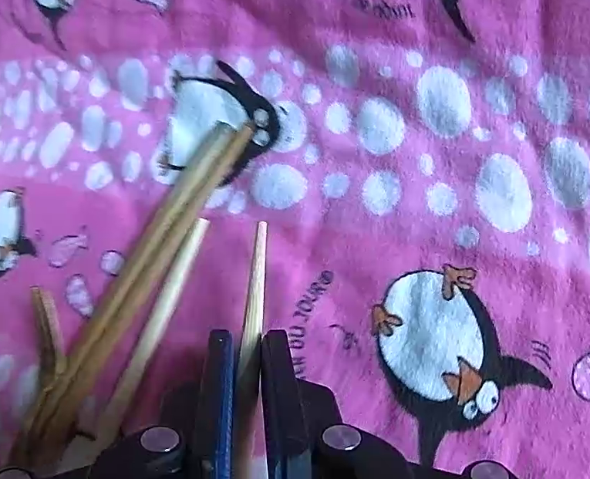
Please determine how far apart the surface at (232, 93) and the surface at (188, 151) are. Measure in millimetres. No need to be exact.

29 millimeters

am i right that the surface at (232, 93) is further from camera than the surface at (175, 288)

Yes.

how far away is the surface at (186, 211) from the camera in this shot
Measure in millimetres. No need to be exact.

About 165 millimeters.

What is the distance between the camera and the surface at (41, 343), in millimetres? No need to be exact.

161 millimeters.

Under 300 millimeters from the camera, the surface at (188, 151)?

Yes.

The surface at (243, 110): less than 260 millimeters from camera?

Yes.

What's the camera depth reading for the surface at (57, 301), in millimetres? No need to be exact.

The camera is 168 millimeters from the surface at (57, 301).

